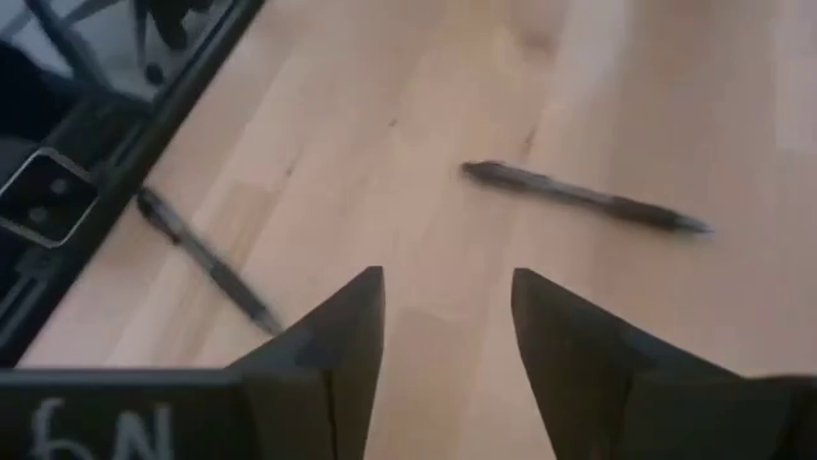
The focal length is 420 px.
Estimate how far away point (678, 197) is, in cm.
24.2
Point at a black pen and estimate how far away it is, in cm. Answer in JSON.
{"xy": [494, 173], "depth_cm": 25.0}
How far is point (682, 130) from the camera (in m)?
0.262
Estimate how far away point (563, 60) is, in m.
0.291
